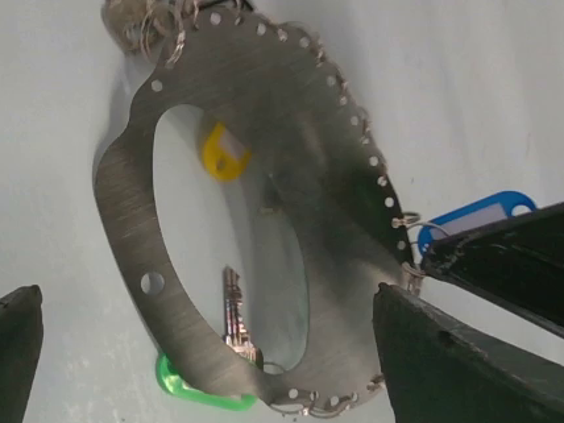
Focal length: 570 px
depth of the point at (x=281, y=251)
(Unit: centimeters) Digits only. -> 26.6
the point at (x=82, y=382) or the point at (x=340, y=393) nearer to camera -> point at (x=82, y=382)
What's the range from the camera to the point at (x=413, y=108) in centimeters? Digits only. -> 35.5
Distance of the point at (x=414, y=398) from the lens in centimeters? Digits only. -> 12.2
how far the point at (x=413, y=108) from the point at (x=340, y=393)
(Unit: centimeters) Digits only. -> 18.4
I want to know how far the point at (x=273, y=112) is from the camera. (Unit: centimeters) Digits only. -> 24.0
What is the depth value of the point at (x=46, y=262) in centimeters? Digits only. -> 18.9
